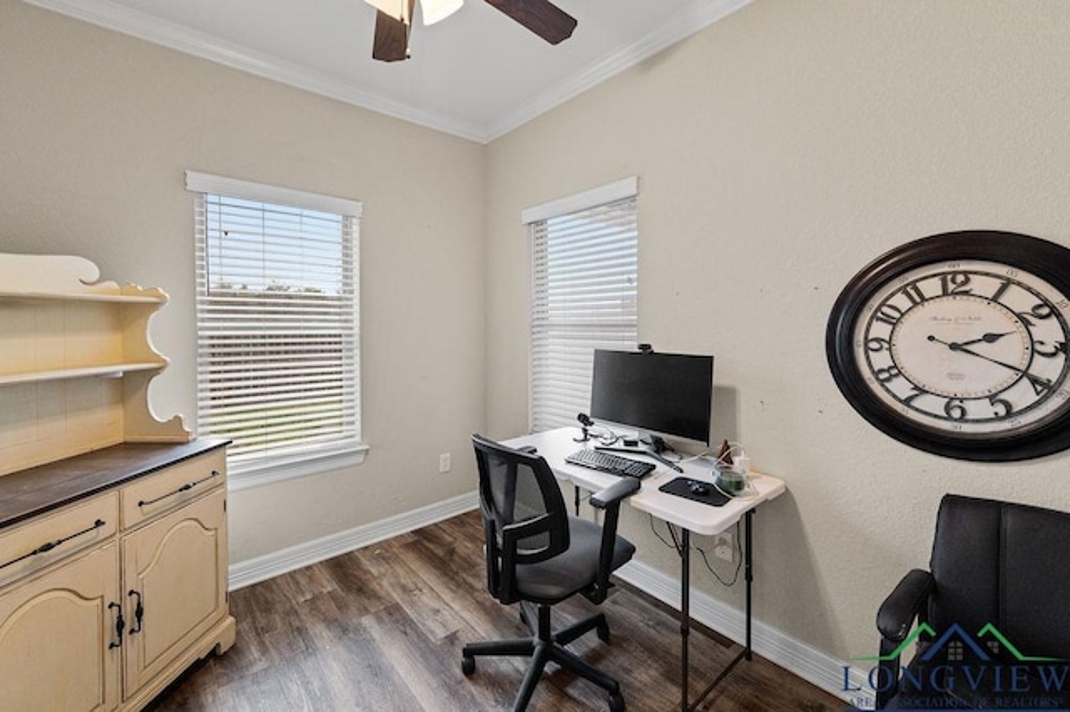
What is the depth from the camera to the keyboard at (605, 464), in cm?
198.5
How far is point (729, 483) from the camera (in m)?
1.703
